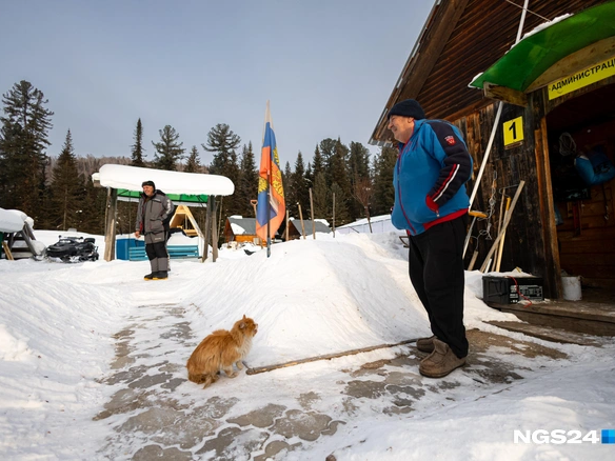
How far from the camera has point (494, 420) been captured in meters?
1.20

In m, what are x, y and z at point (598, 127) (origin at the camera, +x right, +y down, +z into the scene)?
(5.37, -1.89, 5.75)

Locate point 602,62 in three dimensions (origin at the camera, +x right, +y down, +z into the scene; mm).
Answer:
(3486, -1982, 3683)

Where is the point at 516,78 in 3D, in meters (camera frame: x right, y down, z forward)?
(2.86, -2.09, 4.28)

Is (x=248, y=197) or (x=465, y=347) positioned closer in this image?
(x=465, y=347)

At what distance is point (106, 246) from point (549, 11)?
11148mm

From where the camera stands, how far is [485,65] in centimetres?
560

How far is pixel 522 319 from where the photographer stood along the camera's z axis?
12.2 ft

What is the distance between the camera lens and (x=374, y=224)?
75.0ft

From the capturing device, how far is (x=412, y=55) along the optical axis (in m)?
6.70

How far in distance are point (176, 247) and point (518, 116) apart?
1106cm

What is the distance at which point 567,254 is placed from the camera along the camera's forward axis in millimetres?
6472

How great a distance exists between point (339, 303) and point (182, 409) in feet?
5.79

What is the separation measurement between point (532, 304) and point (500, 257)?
1048 millimetres

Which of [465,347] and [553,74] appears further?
[553,74]

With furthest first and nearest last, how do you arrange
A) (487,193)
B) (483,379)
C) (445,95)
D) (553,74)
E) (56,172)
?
(56,172), (445,95), (487,193), (553,74), (483,379)

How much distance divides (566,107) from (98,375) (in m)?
7.17

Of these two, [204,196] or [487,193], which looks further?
[204,196]

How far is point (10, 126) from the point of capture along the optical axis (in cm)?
3667

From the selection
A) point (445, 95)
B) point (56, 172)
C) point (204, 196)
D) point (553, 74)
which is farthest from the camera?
point (56, 172)

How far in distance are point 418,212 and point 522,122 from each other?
3.67 metres

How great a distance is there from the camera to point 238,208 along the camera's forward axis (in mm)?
45188

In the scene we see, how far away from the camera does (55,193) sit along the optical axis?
119ft
